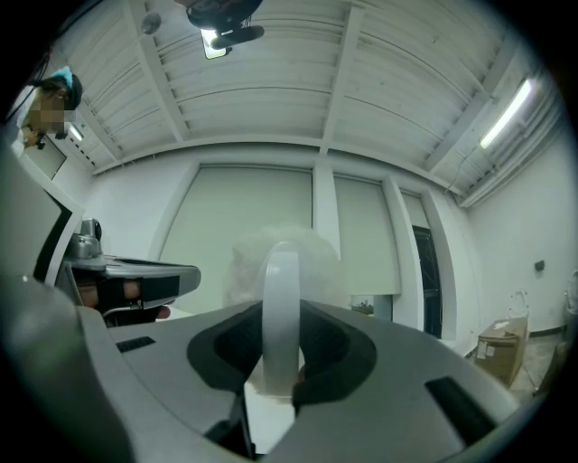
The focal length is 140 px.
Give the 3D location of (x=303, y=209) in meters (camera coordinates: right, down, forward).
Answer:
(0.197, -0.263, 1.472)

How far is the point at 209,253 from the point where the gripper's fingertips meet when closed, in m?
1.38

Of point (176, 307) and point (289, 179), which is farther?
point (289, 179)

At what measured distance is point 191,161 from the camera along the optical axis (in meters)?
1.52

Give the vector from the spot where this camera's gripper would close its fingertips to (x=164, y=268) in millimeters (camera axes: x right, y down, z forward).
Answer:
(-130, -14, 15)

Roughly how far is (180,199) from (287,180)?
1.39m

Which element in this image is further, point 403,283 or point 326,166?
point 326,166

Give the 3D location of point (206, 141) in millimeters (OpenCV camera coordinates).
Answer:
(-1058, -1223, 1464)

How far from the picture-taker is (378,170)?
1514mm

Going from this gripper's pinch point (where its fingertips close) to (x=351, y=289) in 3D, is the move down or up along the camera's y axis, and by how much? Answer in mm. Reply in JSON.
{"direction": "down", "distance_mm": 469}

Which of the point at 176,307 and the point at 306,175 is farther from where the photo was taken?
the point at 306,175

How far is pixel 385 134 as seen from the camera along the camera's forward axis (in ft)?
4.18

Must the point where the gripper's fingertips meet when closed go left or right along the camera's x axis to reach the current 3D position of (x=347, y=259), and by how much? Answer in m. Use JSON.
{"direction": "right", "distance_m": 0.606}

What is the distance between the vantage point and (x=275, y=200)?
1.51 m

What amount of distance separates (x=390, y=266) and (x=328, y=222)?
84.1 centimetres

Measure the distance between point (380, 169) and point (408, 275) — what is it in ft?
4.45

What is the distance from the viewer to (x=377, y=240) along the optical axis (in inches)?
52.43

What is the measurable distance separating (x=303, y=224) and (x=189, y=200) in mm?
1453

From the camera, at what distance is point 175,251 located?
123.6cm

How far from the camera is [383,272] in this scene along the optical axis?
1.19 metres

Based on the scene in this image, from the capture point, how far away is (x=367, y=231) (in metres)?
1.37

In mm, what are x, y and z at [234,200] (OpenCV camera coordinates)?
(-596, -382, 1500)

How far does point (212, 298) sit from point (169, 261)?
0.66 m

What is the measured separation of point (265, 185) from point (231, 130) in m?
0.92

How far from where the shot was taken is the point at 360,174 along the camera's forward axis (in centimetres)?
162.6
